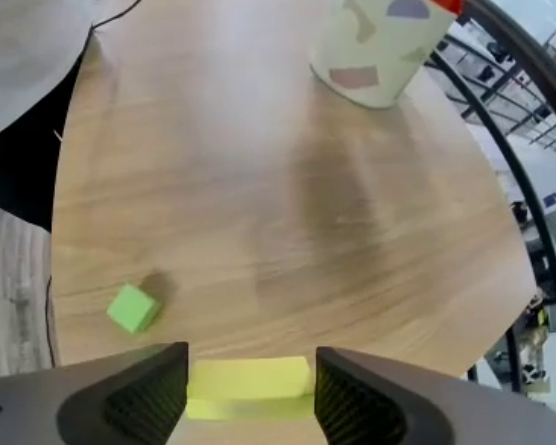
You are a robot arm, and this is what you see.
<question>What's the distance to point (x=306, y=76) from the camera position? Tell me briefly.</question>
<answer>Looks like 36.8cm.</answer>
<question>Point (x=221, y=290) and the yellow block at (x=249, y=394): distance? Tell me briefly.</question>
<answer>About 13.0cm.</answer>
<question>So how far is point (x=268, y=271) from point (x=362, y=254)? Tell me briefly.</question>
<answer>About 11.5cm.</answer>
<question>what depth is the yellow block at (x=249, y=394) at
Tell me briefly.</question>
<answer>Approximately 8.8cm.</answer>
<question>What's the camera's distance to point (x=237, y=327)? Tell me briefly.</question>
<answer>I'd estimate 20.1cm.</answer>
